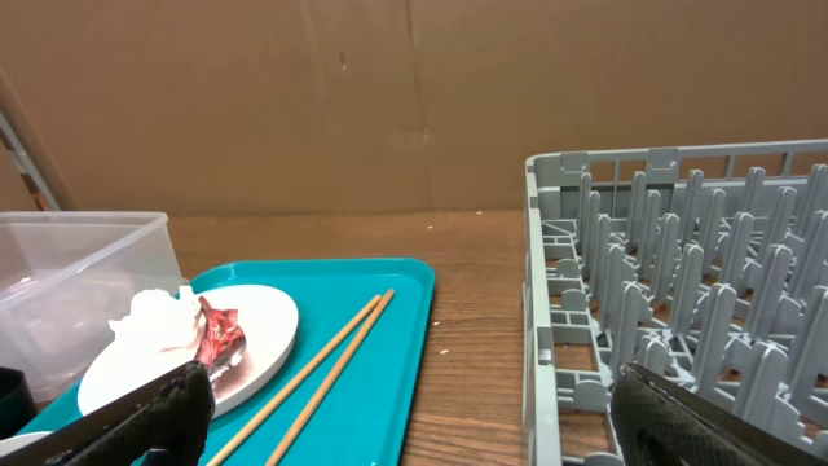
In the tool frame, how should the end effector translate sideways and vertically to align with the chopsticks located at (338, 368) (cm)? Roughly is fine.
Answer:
left: 6, down: 18
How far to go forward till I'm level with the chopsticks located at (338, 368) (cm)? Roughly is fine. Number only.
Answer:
20
